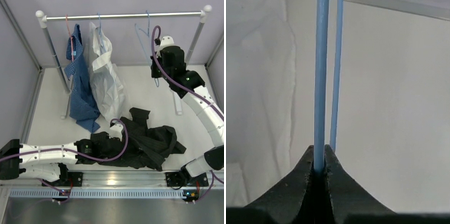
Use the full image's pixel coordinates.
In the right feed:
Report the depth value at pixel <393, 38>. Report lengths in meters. 0.540
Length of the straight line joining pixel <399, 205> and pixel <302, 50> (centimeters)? 30.5
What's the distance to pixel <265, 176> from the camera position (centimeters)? 46.0
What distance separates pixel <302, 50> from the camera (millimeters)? 532
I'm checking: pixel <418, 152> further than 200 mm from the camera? yes
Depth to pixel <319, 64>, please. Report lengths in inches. 4.6
